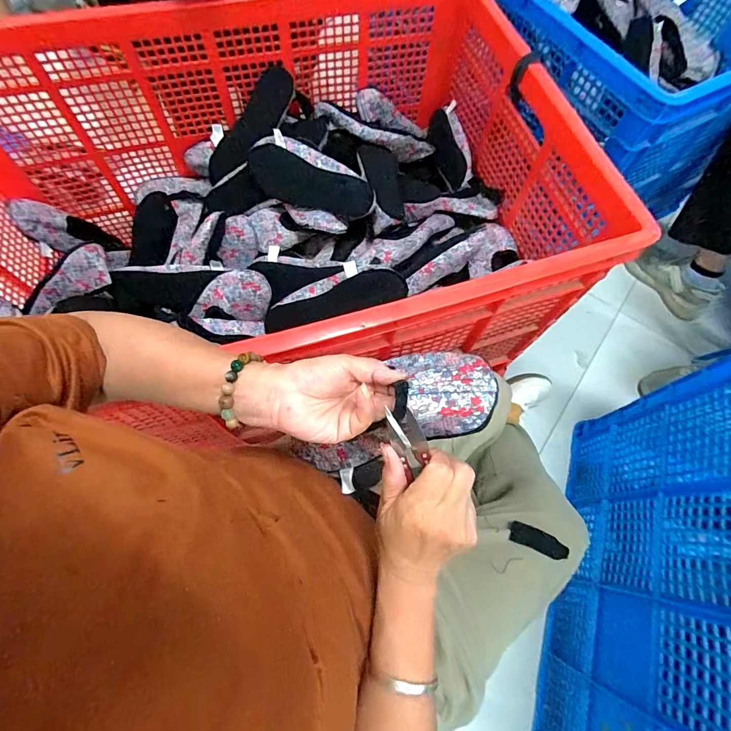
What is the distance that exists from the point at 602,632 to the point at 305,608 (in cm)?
66.7

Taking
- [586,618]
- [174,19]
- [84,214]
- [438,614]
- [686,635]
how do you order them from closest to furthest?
[438,614], [686,635], [174,19], [586,618], [84,214]

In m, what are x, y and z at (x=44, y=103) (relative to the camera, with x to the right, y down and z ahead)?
(-0.595, -0.485, 0.717)

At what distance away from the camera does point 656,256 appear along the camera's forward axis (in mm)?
1113

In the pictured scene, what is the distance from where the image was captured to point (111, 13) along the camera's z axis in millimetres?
639

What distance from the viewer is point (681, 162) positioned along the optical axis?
91.6 cm

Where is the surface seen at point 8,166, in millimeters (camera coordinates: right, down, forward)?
(-725, -406, 787)

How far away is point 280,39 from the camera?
0.74 meters

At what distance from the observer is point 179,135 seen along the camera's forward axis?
0.84 metres

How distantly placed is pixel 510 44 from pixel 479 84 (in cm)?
9.2

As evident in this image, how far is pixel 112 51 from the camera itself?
26.81 inches

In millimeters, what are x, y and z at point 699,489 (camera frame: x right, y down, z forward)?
(491, 182, 568)

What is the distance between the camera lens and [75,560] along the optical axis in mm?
190

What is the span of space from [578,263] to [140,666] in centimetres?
55.3

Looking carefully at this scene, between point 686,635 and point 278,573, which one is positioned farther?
point 686,635

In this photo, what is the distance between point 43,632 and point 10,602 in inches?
0.78

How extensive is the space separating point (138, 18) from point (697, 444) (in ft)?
3.74

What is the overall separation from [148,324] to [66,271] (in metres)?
0.45

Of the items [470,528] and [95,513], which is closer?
[95,513]

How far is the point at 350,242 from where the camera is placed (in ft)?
2.64

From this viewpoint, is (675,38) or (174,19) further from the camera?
(675,38)

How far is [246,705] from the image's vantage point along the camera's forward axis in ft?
0.63

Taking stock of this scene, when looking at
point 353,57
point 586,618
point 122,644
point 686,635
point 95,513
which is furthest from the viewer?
point 353,57
